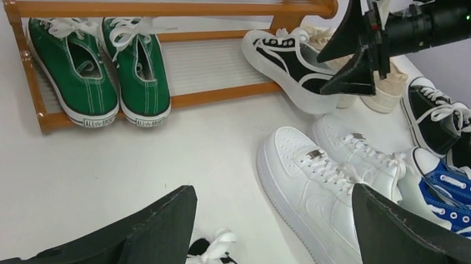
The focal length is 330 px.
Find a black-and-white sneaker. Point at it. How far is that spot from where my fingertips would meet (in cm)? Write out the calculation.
Where the fingertips would meet: pixel (273, 193), depth ≈ 14.9 cm
Black-and-white sneaker: pixel (282, 57), depth ≈ 58.5 cm
Ahead = object depth − fingertip depth = 58.5 − 14.9 = 43.6 cm
Right of the fingertips ≈ 1.9 cm
Down from the fingertips ≈ -18.9 cm
Straight-line distance = √(ahead² + right² + down²) = √(43.6² + 1.9² + (-18.9)²) = 47.6 cm
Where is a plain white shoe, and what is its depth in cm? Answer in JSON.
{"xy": [382, 169], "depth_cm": 44.8}
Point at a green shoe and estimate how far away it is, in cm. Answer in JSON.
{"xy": [63, 44], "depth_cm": 42.0}
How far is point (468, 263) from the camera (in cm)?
6.1
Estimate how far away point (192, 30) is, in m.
0.66
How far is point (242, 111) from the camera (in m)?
0.58
